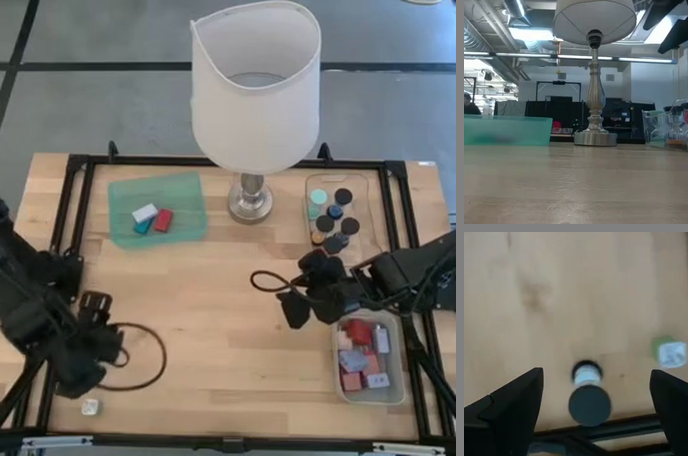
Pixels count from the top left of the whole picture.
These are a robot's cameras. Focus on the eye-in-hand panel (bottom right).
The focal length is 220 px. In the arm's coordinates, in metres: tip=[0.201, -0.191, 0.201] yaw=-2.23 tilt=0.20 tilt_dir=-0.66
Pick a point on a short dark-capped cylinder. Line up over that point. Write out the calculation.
Short dark-capped cylinder: pixel (587, 393)
Where the gripper would land: (582, 330)
Error right in the image ≈ 0.003 m
Error up in the image ≈ -0.057 m
Image right, in the arm's axes = (cos(yaw), sin(yaw)) = (cos(-2.23), sin(-2.23)) = (-0.612, -0.790)
Image up, in the arm's axes = (-sin(yaw), cos(yaw)) = (0.790, -0.612)
Move = error right · image right + error up · image up = 0.003 · (-0.612, -0.790) + (-0.057) · (0.790, -0.612) = (-0.047, 0.033) m
Target = tip + move = (0.201, -0.191) + (-0.047, 0.033) = (0.154, -0.158) m
Distance to move = √((-0.047)² + 0.033²) = 0.057 m
Lined up to begin with (within 0.02 m)? 0.057 ≥ 0.02, so no
